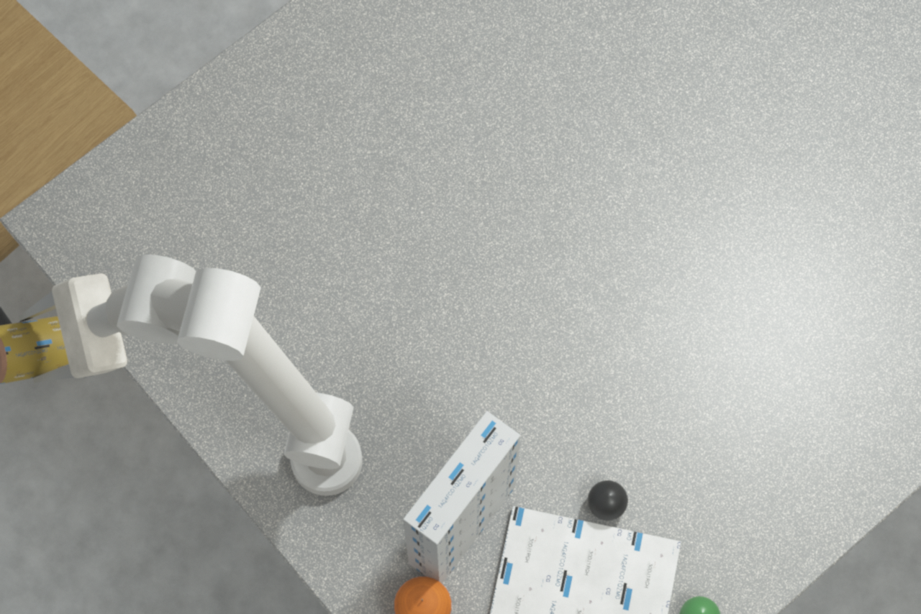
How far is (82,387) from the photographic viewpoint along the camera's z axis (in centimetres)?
377.7

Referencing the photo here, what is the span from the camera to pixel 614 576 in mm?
2695

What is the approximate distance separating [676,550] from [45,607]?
144.1cm

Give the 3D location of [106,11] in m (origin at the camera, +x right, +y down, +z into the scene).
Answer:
(-0.734, -0.615, 4.039)

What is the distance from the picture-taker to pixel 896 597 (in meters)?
3.642

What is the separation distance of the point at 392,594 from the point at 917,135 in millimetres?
1045

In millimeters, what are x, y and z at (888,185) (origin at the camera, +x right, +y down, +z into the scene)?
(637, -181, 2898)

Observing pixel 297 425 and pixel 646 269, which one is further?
pixel 646 269

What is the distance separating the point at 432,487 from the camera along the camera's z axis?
2458 millimetres

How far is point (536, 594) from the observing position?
268.7 cm

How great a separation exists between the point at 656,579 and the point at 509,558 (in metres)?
0.205

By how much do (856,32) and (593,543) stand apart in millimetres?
902

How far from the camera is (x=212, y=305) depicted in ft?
7.084

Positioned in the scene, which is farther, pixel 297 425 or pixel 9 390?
pixel 9 390

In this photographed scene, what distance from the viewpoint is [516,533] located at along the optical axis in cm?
271.4

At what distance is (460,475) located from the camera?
8.079 feet

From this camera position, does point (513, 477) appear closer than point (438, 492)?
No
